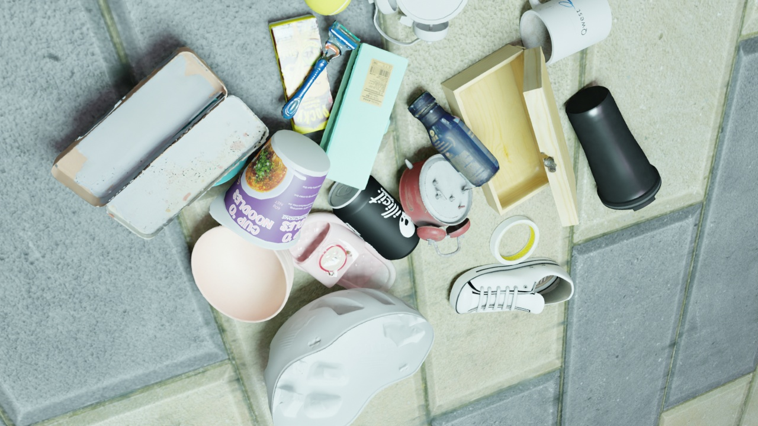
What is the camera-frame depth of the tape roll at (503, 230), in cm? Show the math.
Edges: (490, 240), (538, 240)
True span across the line of sight ≈ 8.9 cm
Span in the image = 538 - 490 = 48 px
Focal length ≈ 540 px
Distance = focal length × true span / span in the image = 540 × 8.9 / 48 = 100.1 cm
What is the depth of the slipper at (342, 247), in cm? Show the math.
Edges: (300, 230), (390, 288)
True span across the line of sight ≈ 16.9 cm
Span in the image = √((390 - 300)² + (288 - 230)²) = 107 px
Distance = focal length × true span / span in the image = 540 × 16.9 / 107 = 85.3 cm
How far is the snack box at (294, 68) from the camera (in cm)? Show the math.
Edges: (292, 18), (318, 131)
True span across the line of sight ≈ 15.5 cm
Span in the image = √((318 - 292)² + (131 - 18)²) = 116 px
Distance = focal length × true span / span in the image = 540 × 15.5 / 116 = 72.2 cm
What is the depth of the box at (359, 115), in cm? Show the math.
Edges: (382, 49), (337, 182)
True span across the line of sight ≈ 19.0 cm
Span in the image = √((382 - 337)² + (182 - 49)²) = 140 px
Distance = focal length × true span / span in the image = 540 × 19.0 / 140 = 73.3 cm
